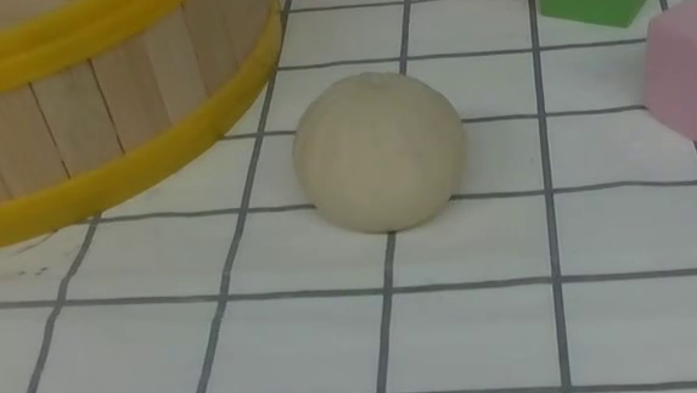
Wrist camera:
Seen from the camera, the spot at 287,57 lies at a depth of 0.414 meters.
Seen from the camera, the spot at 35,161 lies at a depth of 0.342 meters.
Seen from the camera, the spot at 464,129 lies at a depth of 0.363 meters.
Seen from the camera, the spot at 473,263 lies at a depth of 0.313 meters.
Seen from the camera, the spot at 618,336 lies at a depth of 0.284 meters.
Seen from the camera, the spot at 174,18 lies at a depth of 0.349 meters.
